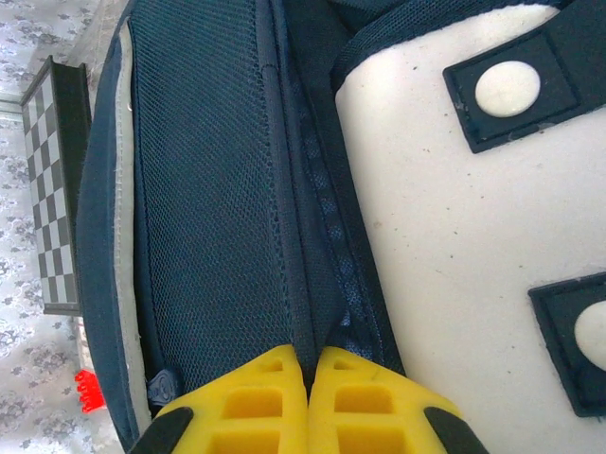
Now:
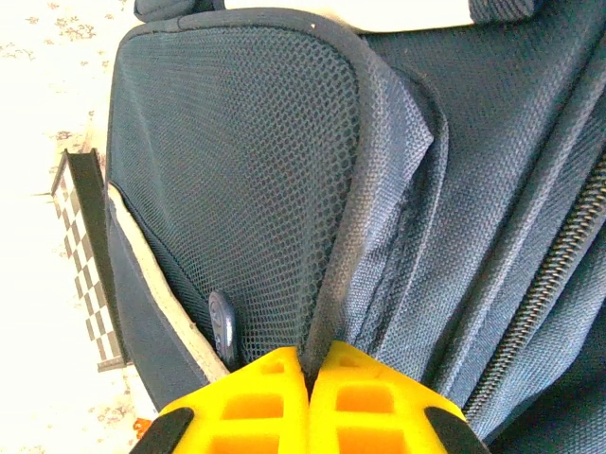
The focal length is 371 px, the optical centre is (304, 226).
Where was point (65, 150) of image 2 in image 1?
[50, 57]
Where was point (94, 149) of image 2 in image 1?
[84, 65]
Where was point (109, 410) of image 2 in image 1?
[48, 355]
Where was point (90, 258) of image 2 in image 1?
[59, 189]
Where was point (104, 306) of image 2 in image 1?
[67, 246]
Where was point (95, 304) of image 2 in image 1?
[55, 239]
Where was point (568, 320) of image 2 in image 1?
out of view
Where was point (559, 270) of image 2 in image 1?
out of view
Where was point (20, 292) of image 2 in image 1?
out of view
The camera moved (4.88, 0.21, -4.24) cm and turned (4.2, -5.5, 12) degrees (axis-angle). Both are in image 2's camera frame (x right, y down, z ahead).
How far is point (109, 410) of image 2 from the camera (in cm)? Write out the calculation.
In image 1: (48, 355)
Lens distortion: small
Without the rotation = (48, 355) rotated by (-4.2, 5.5, -12) degrees = (124, 424)
Shift in x = 124 - 109 = 15 px
Pixels from centre = 124 - 304 = -180 px
Depth = (focal length * move right - pixels from centre * move ahead) / shift = (371 * 4.88 - (-180) * (-4.24)) / 15 = (1810.48 - 763.2) / 15 = 1047.28 / 15 = 69.8 cm
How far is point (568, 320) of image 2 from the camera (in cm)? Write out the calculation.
In image 1: out of view, so can't triangulate
Depth ~ 10.3 cm
